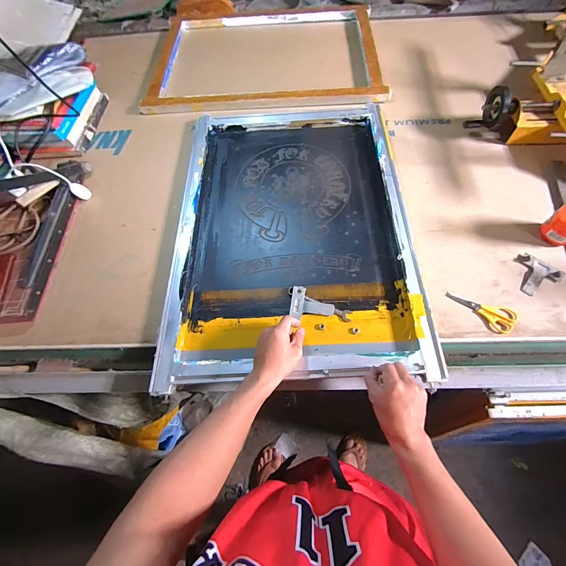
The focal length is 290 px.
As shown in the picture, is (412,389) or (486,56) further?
(486,56)

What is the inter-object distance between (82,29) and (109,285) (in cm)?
182.8

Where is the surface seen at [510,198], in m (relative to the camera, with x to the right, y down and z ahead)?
(0.561, -0.209, 0.671)

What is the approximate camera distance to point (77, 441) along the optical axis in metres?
0.79

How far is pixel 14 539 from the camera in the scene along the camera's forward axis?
1.60 meters

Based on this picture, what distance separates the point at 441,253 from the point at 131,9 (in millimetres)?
2598

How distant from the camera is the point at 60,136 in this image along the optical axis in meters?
0.84

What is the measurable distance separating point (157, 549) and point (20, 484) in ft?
6.34

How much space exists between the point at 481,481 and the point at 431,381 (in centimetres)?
106.4

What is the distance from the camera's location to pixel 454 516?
366mm

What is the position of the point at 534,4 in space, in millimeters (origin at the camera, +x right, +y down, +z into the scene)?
(1343, -1486, 1404)

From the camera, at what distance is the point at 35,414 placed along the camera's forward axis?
838 mm

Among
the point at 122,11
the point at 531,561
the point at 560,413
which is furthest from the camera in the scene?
the point at 122,11

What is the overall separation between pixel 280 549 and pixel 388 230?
582mm

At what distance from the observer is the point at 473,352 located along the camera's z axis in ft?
1.86

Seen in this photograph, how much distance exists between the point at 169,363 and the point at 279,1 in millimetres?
2177

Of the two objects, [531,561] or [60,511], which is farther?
[60,511]

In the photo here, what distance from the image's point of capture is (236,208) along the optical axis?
736 mm

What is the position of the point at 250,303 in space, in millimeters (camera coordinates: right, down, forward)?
(-66, 42, 626)

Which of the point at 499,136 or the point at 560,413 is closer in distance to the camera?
the point at 560,413

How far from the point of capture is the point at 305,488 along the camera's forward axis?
451 mm

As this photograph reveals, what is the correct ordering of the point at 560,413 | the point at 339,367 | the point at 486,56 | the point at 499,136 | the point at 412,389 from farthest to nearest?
the point at 486,56
the point at 499,136
the point at 560,413
the point at 339,367
the point at 412,389

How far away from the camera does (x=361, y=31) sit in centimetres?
99.5
